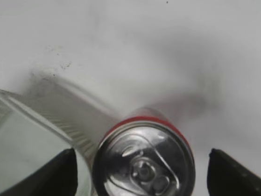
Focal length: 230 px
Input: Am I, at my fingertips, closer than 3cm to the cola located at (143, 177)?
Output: yes
